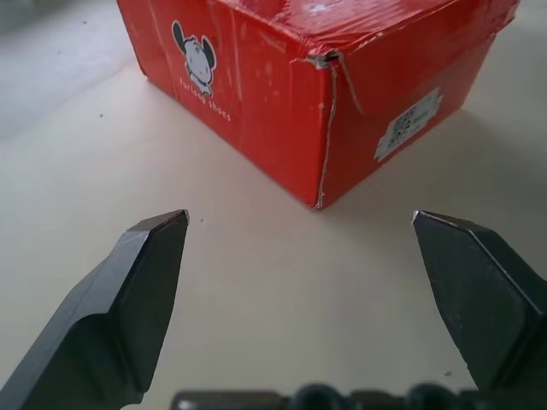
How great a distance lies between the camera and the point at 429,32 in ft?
0.468

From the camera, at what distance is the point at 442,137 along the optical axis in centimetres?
21.2

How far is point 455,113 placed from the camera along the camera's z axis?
0.747 feet

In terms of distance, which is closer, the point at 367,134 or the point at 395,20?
the point at 395,20

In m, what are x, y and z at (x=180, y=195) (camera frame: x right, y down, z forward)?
(-0.053, -0.006, 0.191)

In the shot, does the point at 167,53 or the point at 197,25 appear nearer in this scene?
the point at 197,25

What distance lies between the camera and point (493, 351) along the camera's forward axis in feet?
0.223

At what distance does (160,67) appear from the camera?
0.774 ft

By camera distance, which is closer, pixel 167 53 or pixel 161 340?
pixel 161 340

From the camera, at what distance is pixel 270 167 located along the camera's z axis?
0.188m

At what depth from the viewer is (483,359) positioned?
0.232ft

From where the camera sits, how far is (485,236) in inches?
2.98

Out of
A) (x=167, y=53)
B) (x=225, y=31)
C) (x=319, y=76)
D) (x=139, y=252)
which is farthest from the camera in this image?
(x=167, y=53)

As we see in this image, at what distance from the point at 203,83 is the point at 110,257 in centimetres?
15.2

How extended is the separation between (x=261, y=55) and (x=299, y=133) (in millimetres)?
36

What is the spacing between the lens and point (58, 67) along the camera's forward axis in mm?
281

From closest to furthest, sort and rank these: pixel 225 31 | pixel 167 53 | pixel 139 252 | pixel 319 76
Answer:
pixel 139 252
pixel 319 76
pixel 225 31
pixel 167 53

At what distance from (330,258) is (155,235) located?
0.101m

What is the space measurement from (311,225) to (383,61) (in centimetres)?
8.2

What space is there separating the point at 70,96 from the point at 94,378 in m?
0.256

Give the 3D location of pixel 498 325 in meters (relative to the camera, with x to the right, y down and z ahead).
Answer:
(0.045, 0.024, 0.067)

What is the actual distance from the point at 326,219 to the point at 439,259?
87 millimetres

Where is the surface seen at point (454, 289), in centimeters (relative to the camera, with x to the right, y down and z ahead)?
(4.4, 2.1, 8.2)
